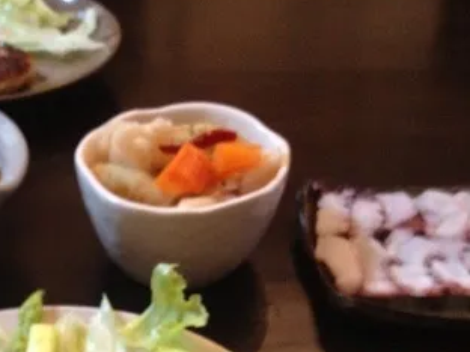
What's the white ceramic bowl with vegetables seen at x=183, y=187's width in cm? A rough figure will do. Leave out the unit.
11
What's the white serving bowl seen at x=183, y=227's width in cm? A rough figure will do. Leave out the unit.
11
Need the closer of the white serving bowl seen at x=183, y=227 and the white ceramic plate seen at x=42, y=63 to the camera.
white serving bowl
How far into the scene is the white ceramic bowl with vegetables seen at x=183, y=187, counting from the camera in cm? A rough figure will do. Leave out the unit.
84
